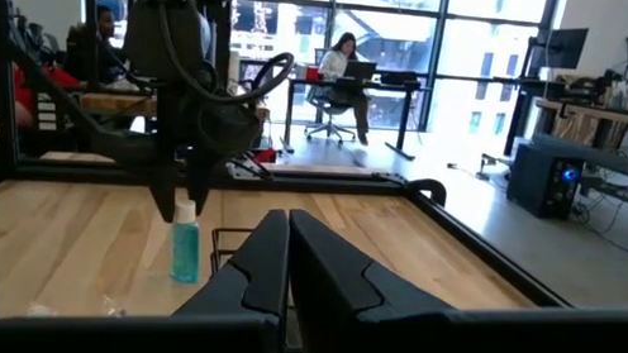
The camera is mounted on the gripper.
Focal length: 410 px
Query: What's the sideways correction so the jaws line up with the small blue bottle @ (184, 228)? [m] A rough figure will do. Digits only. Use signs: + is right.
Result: -0.09
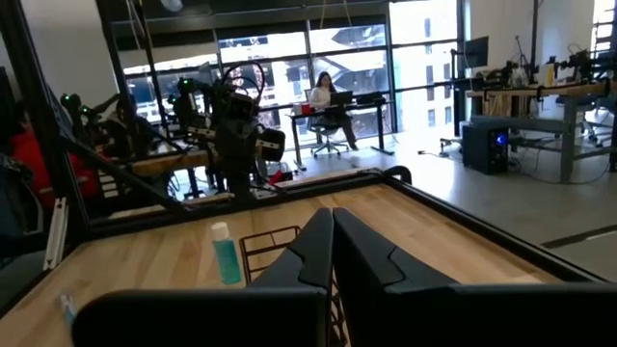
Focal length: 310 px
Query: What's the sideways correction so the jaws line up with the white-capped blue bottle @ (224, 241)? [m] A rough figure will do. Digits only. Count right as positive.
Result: -0.13
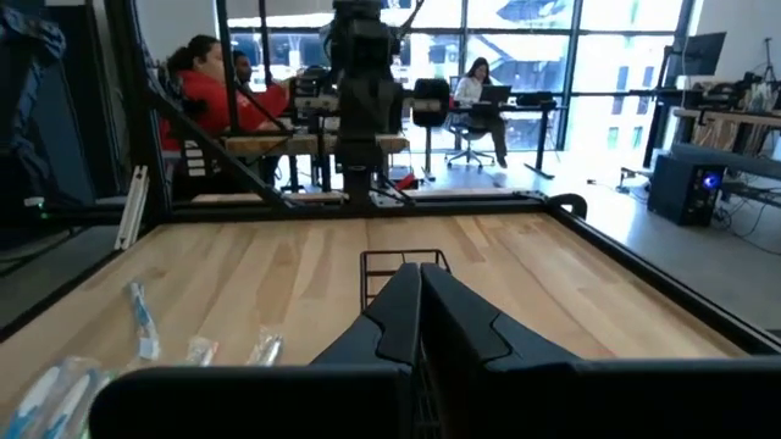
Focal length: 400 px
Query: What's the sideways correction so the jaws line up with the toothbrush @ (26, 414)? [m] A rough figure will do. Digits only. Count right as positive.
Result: -0.29
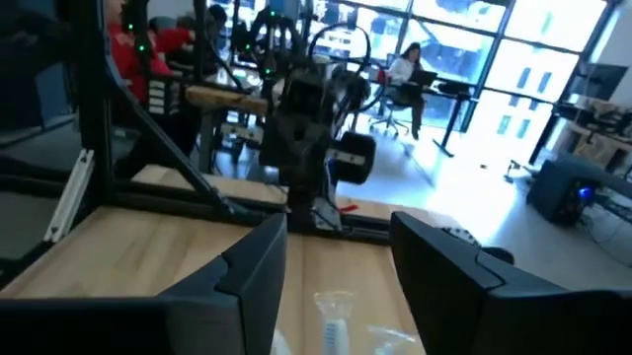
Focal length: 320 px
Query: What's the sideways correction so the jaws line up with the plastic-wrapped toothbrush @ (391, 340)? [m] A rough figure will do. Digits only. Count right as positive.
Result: 0.09
